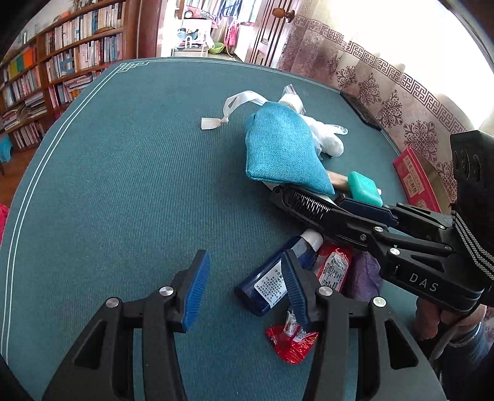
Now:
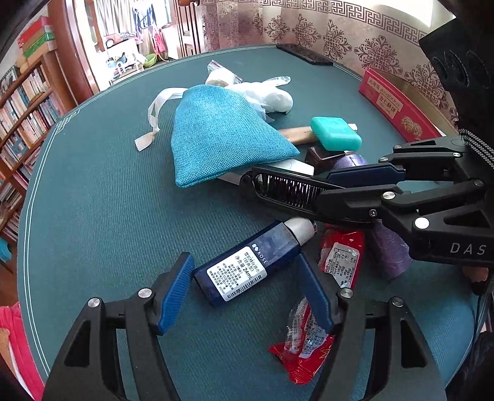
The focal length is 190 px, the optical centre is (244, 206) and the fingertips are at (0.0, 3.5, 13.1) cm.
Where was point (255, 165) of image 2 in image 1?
[304, 188]
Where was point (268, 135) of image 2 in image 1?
[320, 170]
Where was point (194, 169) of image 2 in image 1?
[264, 169]
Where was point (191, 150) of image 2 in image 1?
[266, 153]
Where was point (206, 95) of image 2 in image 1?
[286, 115]
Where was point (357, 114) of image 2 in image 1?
[385, 182]
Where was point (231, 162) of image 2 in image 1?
[291, 177]
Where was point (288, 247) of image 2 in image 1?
[301, 251]
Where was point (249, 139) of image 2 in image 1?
[308, 166]
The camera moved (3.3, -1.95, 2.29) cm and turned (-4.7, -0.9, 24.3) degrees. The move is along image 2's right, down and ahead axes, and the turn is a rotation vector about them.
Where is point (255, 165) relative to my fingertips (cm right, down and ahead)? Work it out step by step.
In image 1: (304, 188)
Lens distortion: small
Without the rotation = (304, 188) rotated by (4.7, 0.9, -24.3) degrees = (292, 148)
Parallax in x = 292 - 255 = 37 px
Pixels from centre = 292 - 244 = 48 px
Depth = (focal length × move right - pixels from centre × move ahead) / parallax = (190 × 3.3 - 48 × 2.29) / 37 = (627 - 109.92) / 37 = 517.08 / 37 = 14.0 cm
Right of the camera = (x - centre x) × depth / focal length = (255 - 244) × 14.0 / 190 = 0.8 cm
Down from the camera = (y - centre y) × depth / focal length = (165 - 206) × 14.0 / 190 = -3.0 cm
From the fingertips = (right, down, depth) - fingertips = (0.8, -3.0, 14.0) - (0.0, 3.5, 13.1) = (0.8, -6.5, 0.9) cm
Between the fingers? no
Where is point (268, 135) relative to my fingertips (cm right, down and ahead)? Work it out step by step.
In image 1: (320, 170)
Lens distortion: too large to triangulate
Estimated depth ≈ 14.2 cm
Right of the camera ≈ 2.0 cm
Down from the camera ≈ -5.6 cm
From the fingertips = (right, down, depth) - fingertips = (2.0, -5.6, 14.2) - (0.0, 3.5, 13.1) = (2.0, -9.1, 1.1) cm
Between the fingers? no
